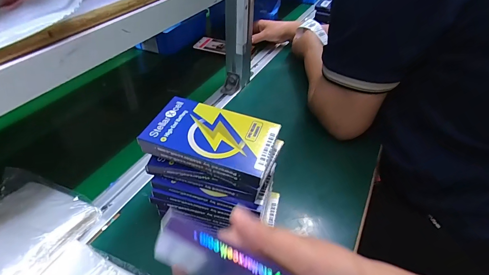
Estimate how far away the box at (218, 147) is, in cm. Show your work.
Opposite edges: (152, 120), (271, 157)
True size ≈ 13.5 cm
Size in the image = sqrt((271 - 152)^2 + (157 - 120)^2) = 125 px
Focal length ≈ 290 px
Distance = focal length * true size / size in the image = 290 * 13.5 / 125 = 31.3 cm
